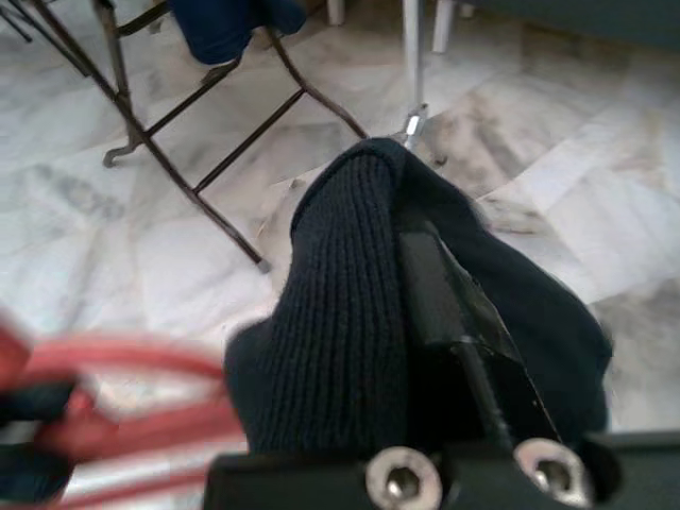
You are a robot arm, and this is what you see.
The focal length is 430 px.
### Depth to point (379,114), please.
Approximately 1.190 m

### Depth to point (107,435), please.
Approximately 0.190 m

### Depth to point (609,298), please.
Approximately 0.852 m

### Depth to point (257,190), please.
Approximately 1.059 m

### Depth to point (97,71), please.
Approximately 0.813 m

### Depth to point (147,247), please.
Approximately 1.015 m

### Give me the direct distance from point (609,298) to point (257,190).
Approximately 0.809 m

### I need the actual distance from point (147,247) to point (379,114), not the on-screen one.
Approximately 0.702 m

